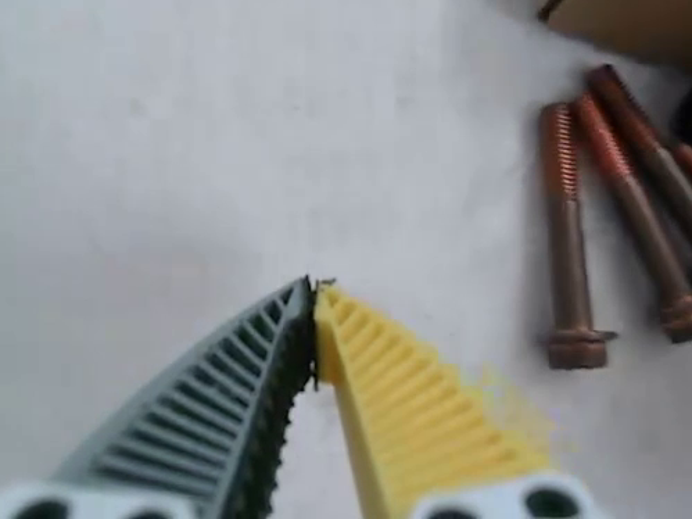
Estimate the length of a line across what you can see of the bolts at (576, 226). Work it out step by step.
Actual span ≈ 6.7 cm
Opposite edges: (574, 137), (581, 367)
Span in the image = √((581 − 574)² + (367 − 137)²) = 230 px
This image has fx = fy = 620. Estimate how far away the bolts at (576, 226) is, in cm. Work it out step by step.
Depth = focal length × actual span ÷ span in the image = 620 × 6.7 ÷ 230 = 18.1 cm
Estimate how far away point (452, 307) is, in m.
0.179
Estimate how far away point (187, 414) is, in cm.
9.4
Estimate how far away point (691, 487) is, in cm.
17.1
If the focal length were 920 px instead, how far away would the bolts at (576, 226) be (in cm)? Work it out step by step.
Depth = focal length × actual span ÷ span in the image = 920 × 6.7 ÷ 230 = 26.8 cm
